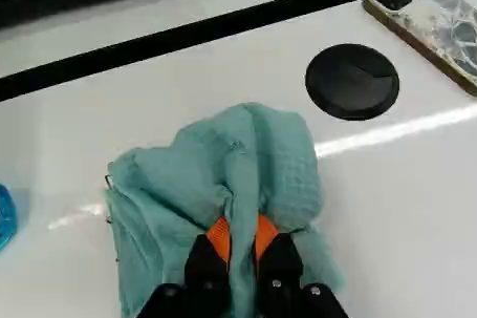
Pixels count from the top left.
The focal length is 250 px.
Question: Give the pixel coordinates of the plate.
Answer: This image doesn't seem to have a plate in it.

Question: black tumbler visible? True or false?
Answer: false

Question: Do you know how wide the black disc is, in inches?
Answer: About 3.6 inches across.

